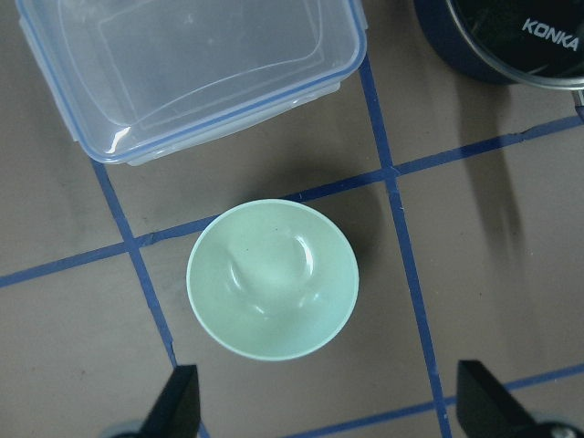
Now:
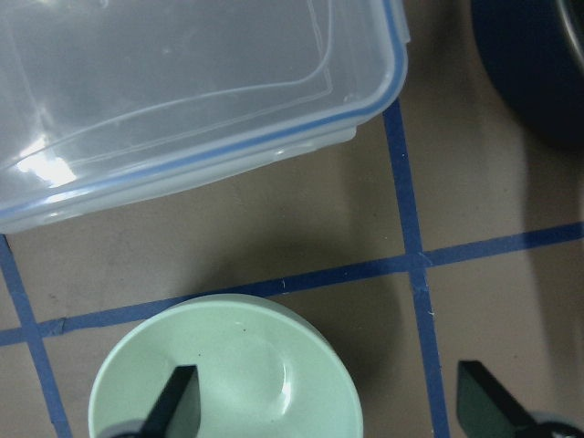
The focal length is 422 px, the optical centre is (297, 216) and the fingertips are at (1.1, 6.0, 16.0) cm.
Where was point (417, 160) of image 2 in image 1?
[384, 102]
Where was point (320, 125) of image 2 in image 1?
[319, 82]
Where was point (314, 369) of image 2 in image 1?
[325, 248]
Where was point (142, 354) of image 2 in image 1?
[213, 246]
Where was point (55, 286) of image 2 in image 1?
[145, 211]
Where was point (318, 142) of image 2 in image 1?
[318, 93]
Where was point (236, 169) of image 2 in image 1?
[269, 115]
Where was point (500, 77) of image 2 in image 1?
[434, 41]
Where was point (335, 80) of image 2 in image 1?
[326, 54]
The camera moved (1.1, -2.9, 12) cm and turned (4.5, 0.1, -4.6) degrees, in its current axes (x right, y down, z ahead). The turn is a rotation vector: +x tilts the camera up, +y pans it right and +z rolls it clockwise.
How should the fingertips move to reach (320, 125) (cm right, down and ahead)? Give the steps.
Match in image 1: (319, 82)
Lens distortion: small
With the camera's turn undone = (319, 82) rotated by (-4.5, -0.1, 4.6) degrees = (327, 120)
Shift in x = 327 - 320 = 7 px, too small to triangulate
Depth by eye ≈ 15.9 cm
Right of the camera = (x - centre x) * depth / focal length = (320 - 297) * 15.9 / 422 = 0.9 cm
Down from the camera = (y - centre y) * depth / focal length = (125 - 216) * 15.9 / 422 = -3.4 cm
From the fingertips = (right, down, depth) - fingertips = (0.9, -3.4, 15.9) - (1.1, 6.0, 16.0) = (-0.2, -9.4, -0.1) cm
Between the fingers? no
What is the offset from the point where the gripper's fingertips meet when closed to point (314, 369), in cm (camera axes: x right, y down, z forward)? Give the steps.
Match in image 1: (325, 248)
Lens distortion: small
With the camera's turn undone = (325, 248) rotated by (-4.5, -0.1, 4.6) degrees = (320, 284)
Shift in y = 284 - 369 = -85 px
Pixels from centre = 284 - 216 = 68 px
Depth = (focal length * move down - pixels from centre * move ahead) / shift = (422 * (-2.9) - 68 * 12) / (-85) = (-1223.8 - 816) / (-85) = -2039.8 / (-85) = 24.0 cm
Right of the camera = (x - centre x) * depth / focal length = (314 - 297) * 24.0 / 422 = 1.0 cm
Down from the camera = (y - centre y) * depth / focal length = (369 - 216) * 24.0 / 422 = 8.7 cm
From the fingertips = (right, down, depth) - fingertips = (1.0, 8.7, 24.0) - (1.1, 6.0, 16.0) = (-0.1, 2.7, 8.0) cm
Between the fingers? no
